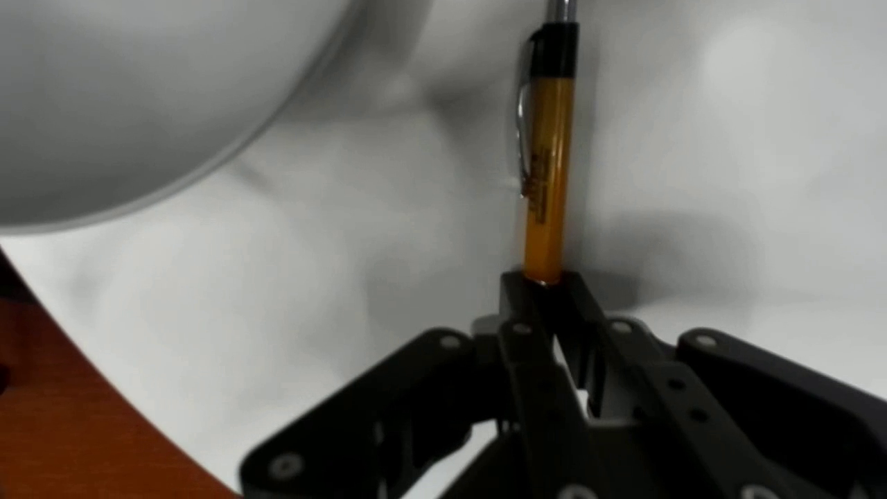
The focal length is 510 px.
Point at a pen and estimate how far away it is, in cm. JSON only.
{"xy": [550, 167], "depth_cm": 14.9}
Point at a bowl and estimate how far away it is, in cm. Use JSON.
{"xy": [159, 103], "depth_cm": 13.0}
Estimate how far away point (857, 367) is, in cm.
18.5
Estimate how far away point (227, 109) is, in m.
0.119
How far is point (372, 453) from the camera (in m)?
0.088
